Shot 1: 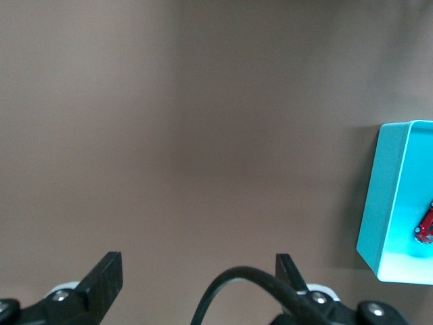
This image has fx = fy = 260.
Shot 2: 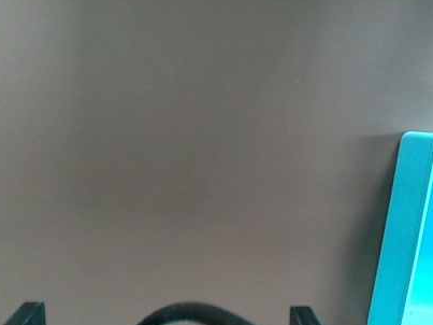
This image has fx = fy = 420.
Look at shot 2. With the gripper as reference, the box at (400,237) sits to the right.
